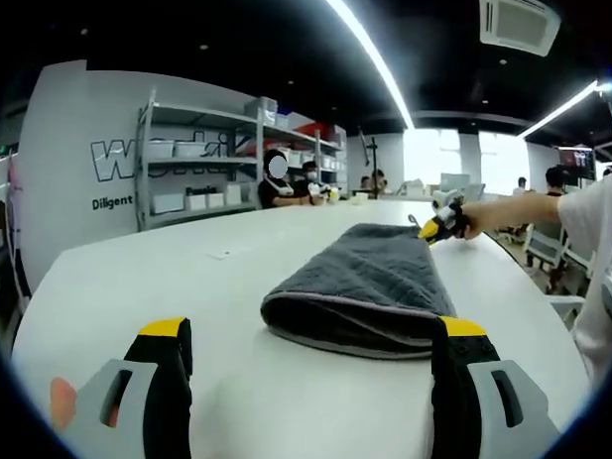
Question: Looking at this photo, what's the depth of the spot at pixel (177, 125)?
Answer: Roughly 205.1cm.

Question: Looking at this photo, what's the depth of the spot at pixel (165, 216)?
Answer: Roughly 173.4cm.

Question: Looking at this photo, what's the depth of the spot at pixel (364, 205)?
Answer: Roughly 137.0cm.

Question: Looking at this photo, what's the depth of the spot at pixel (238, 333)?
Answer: Roughly 18.0cm.

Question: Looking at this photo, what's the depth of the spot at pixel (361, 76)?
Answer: Roughly 273.8cm.

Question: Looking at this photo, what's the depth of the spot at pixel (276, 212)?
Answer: Roughly 113.8cm.

